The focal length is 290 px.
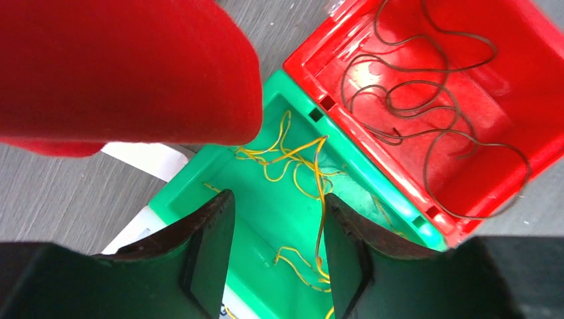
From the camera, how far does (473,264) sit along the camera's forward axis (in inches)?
1.45

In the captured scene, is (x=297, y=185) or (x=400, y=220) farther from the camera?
(x=297, y=185)

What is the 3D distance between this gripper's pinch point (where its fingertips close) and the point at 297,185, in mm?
99

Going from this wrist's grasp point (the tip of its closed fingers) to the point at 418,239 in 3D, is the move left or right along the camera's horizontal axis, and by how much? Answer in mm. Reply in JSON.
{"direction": "right", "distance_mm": 88}

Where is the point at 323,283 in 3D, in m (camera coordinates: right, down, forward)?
(0.037, 0.108, 0.254)

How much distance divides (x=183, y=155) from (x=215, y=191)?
0.041 m

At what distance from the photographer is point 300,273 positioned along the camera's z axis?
25.3cm

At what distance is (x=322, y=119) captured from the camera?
167mm

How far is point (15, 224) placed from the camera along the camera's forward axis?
280 millimetres

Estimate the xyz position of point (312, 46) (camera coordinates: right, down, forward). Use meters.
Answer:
(0.017, -0.064, 0.162)

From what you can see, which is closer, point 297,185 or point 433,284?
point 433,284

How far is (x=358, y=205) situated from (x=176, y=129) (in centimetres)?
19.7

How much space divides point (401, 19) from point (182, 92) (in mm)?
207

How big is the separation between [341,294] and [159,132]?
0.080 m

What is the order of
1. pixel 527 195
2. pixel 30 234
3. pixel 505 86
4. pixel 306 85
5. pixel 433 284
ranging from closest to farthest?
pixel 433 284, pixel 306 85, pixel 505 86, pixel 527 195, pixel 30 234

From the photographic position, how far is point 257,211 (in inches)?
10.00

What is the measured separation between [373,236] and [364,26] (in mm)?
192

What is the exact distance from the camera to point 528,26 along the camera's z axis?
0.156 metres

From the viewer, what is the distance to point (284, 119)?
0.241 metres

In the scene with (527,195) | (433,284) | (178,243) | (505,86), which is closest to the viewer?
(433,284)

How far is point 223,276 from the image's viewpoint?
12.0 cm

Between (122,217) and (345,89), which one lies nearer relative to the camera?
(345,89)

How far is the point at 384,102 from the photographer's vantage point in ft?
0.768

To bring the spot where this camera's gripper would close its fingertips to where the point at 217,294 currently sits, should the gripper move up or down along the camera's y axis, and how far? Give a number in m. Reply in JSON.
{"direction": "down", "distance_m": 0.033}

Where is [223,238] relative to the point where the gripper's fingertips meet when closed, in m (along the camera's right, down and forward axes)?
(-0.022, 0.014, -0.030)

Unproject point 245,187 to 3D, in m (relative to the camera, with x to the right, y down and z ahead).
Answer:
(-0.032, 0.023, 0.252)

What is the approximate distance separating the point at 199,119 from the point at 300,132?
0.522 feet
